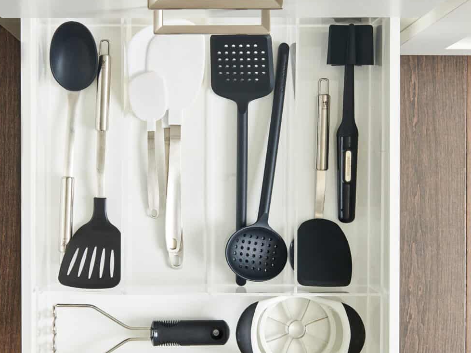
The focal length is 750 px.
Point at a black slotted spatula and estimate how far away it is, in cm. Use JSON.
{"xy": [241, 88], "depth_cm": 109.4}
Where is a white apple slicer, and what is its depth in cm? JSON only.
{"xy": [300, 332], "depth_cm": 112.8}
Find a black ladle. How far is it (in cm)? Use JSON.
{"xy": [262, 238], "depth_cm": 110.4}
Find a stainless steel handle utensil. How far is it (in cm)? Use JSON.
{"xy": [150, 333], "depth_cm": 110.4}
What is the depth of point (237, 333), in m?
1.121
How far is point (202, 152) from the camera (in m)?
1.120
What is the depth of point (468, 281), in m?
1.253
